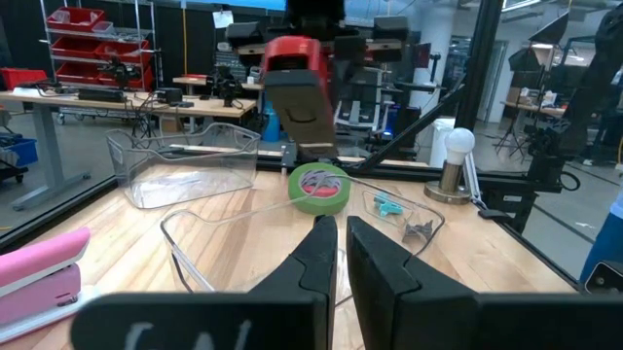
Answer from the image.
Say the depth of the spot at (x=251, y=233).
About 18.9 in.

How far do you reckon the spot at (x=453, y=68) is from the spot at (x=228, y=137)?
About 160.4 in.

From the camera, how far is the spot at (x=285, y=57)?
About 8.4 in.

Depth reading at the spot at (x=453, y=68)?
About 158.2 in.

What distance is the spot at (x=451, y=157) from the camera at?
About 26.0 in.

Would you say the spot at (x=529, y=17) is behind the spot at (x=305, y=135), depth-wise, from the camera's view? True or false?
True.

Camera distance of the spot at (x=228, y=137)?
About 27.7 in.

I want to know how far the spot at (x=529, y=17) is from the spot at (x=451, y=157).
About 174.7 in.

